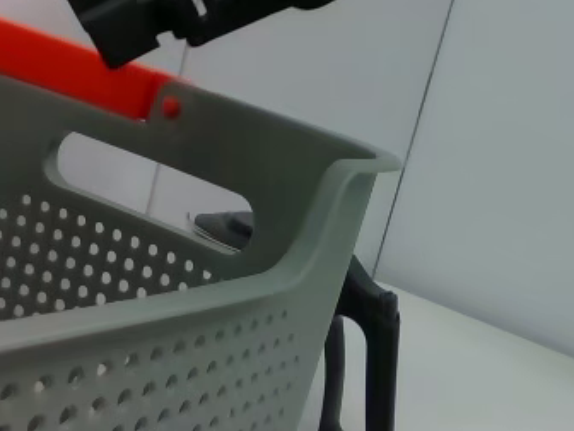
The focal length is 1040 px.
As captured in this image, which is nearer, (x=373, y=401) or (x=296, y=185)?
(x=296, y=185)

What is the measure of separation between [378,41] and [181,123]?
0.451 metres

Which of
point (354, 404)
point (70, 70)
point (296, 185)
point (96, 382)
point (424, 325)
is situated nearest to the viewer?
point (96, 382)

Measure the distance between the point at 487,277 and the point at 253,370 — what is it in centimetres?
63.9

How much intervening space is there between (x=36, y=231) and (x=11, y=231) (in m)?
0.013

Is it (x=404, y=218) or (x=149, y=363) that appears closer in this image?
(x=149, y=363)

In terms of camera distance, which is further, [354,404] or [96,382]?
[354,404]

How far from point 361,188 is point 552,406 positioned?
18.42 inches

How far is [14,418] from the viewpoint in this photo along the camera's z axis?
9.34 inches

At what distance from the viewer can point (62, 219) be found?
47.6 centimetres

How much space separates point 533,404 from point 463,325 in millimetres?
166

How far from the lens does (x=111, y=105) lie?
1.521 feet

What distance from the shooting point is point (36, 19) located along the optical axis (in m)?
0.554

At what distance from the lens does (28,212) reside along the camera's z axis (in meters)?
0.483

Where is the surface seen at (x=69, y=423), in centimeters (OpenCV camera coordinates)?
(-5.2, 5.0, 25.5)

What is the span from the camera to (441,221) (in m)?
0.961

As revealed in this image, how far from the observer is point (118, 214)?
465 mm

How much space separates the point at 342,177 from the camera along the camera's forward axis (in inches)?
12.93

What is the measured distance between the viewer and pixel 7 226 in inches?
19.17

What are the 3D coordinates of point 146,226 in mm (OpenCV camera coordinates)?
(-61, 5, 458)

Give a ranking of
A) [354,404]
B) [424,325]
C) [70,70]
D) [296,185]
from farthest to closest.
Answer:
[424,325], [354,404], [70,70], [296,185]

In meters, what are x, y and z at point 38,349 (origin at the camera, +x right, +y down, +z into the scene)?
(-0.053, 0.029, 0.230)

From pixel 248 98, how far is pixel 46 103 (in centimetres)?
27.1
